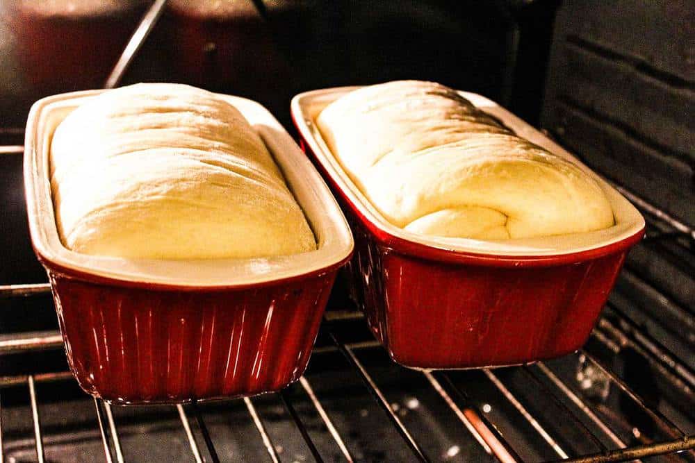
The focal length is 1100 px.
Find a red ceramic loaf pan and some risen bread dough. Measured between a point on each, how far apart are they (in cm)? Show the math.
Red ceramic loaf pan: pixel (472, 273), depth ≈ 51.2 cm
Risen bread dough: pixel (456, 166), depth ≈ 53.9 cm
Offset in the image plane ≈ 5.1 cm
Depth offset = 53.9 - 51.2 = 2.7 cm
Distance = sqrt(offset in the image plane^2 + depth offset^2) = sqrt(5.1^2 + 2.7^2) = 5.8 cm
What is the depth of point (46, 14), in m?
0.648
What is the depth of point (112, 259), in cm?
46.6
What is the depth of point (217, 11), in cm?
67.8
